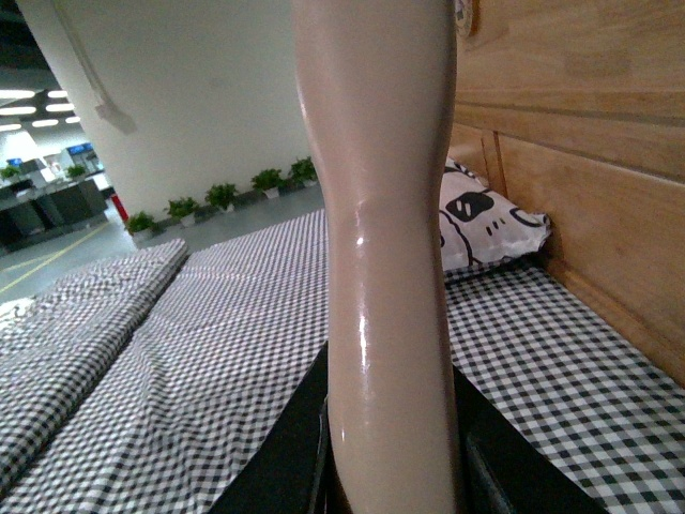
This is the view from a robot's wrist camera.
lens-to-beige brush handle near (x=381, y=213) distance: 85 millimetres
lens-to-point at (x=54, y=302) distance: 1406 millimetres
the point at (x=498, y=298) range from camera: 768 millimetres
